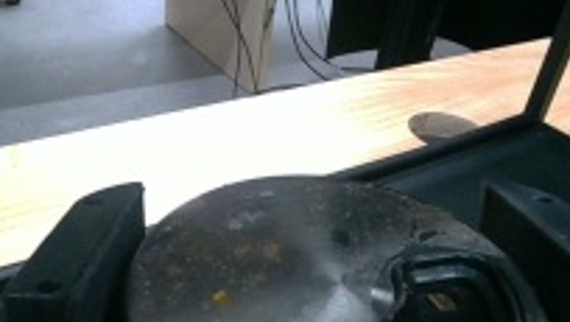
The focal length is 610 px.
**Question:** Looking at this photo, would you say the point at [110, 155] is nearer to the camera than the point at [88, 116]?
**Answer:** Yes

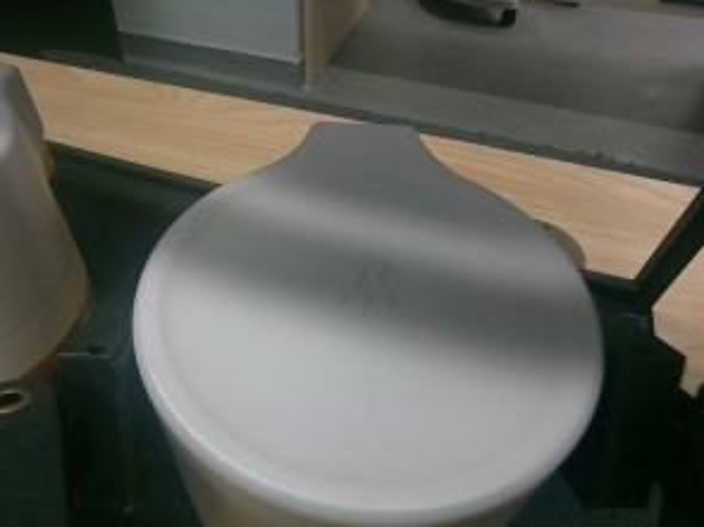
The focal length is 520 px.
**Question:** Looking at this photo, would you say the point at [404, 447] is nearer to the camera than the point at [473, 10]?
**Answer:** Yes

